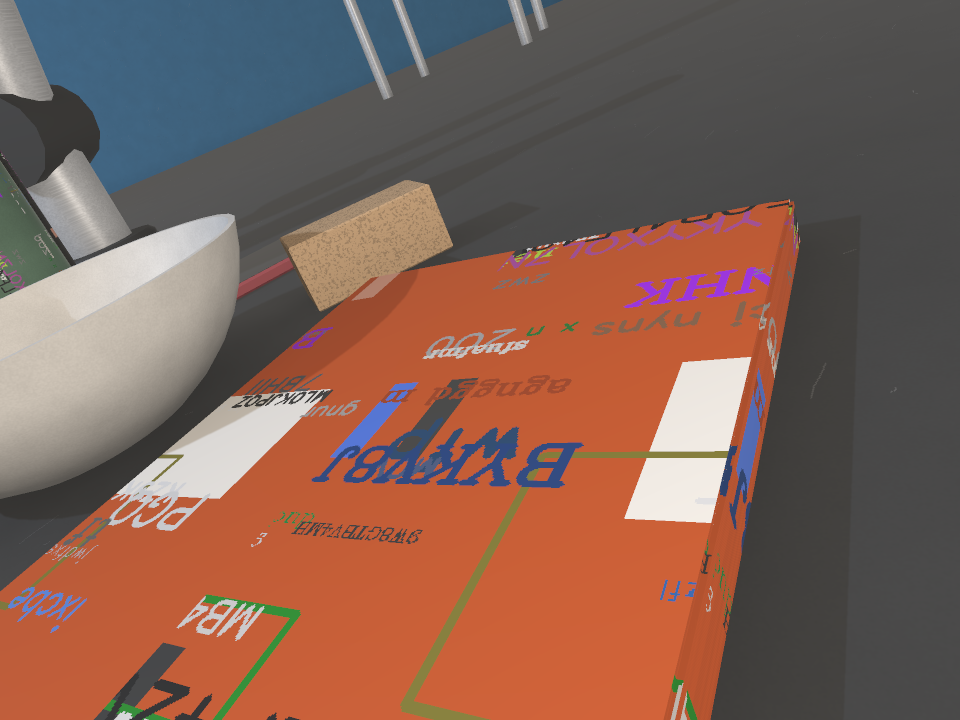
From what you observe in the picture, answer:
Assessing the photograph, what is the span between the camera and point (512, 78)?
1.018 metres

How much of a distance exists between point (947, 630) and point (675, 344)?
79 mm

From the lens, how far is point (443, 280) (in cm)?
26.2

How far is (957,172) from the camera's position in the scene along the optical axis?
21.8cm

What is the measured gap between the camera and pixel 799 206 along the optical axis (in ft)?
0.784

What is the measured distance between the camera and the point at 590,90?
642 mm

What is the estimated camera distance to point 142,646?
0.436 ft

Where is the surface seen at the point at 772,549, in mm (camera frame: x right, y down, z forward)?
(50, 33, 118)

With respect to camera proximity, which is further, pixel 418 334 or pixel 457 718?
pixel 418 334

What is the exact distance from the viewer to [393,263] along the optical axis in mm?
341

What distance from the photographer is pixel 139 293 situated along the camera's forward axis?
0.223 metres

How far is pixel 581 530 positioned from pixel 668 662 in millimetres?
30

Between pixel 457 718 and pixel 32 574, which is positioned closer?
pixel 457 718

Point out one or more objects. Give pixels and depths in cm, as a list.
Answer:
- box (367, 242): 33.3 cm

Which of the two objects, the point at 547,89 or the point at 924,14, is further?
the point at 547,89

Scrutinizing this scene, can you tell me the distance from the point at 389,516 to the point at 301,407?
0.076 meters

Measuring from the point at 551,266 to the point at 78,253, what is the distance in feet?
1.876

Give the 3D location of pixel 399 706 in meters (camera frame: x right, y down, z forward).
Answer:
(-0.012, 0.050, 0.099)
